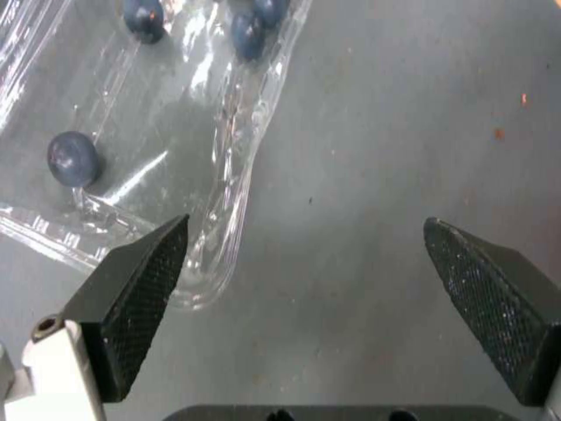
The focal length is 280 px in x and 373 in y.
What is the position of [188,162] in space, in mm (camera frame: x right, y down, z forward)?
(-49, -20, 151)

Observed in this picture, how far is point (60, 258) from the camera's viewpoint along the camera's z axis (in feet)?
0.430

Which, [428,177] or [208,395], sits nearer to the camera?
[208,395]

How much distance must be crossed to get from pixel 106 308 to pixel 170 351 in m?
0.070

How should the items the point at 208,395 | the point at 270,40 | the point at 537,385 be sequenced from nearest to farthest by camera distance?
the point at 537,385, the point at 208,395, the point at 270,40

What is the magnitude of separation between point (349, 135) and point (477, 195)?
91 mm

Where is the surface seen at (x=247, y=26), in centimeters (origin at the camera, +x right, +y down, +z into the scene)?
(-1.8, -7.7, 15.5)

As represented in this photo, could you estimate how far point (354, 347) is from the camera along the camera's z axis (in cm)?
14.8

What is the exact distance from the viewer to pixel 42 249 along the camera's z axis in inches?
5.14

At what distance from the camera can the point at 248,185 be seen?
0.506 ft

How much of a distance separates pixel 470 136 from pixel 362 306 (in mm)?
121

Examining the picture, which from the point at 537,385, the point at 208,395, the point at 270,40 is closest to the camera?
the point at 537,385

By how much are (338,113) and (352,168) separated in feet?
0.092

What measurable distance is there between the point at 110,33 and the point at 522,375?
20.8 centimetres

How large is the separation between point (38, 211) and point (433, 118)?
22.9 cm

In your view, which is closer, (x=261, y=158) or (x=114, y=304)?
(x=114, y=304)

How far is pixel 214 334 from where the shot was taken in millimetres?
137

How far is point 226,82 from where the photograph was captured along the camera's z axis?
0.537 ft

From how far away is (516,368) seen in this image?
0.247 feet

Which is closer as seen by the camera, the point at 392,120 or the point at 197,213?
the point at 197,213

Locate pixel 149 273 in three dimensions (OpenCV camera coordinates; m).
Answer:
(-0.040, 0.014, 0.086)

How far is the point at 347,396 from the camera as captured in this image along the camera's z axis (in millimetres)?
142

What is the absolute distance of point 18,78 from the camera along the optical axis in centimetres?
14.3
